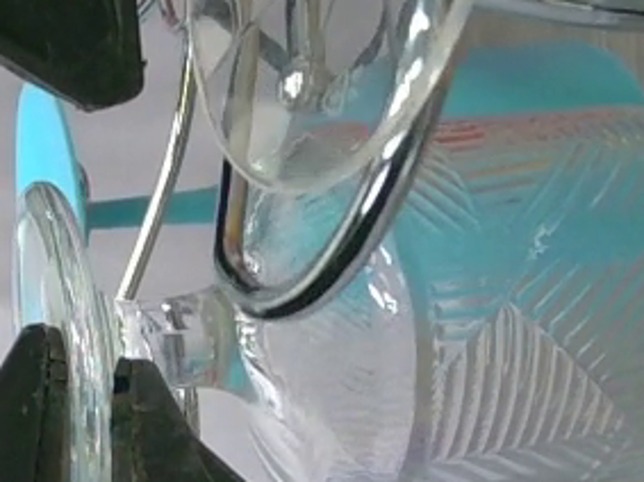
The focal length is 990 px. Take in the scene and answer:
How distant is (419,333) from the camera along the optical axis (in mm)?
142

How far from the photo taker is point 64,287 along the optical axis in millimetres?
139

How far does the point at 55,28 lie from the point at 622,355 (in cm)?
10.8

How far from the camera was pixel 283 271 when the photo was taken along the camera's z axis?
14.8 centimetres

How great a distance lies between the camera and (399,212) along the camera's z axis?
0.15 metres

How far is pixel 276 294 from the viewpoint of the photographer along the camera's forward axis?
0.14 m

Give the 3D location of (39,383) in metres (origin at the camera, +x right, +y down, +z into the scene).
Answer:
(-0.035, 0.017, 0.117)

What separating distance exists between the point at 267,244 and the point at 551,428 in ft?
0.16

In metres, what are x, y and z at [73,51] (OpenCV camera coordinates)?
(-0.046, -0.035, 0.176)

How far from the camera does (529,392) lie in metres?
0.15

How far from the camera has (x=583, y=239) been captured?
15.7cm

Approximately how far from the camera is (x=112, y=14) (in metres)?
0.18

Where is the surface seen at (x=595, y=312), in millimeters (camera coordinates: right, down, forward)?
(39, 11, 154)

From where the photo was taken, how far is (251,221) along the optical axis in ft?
0.51

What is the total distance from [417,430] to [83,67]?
0.09 m
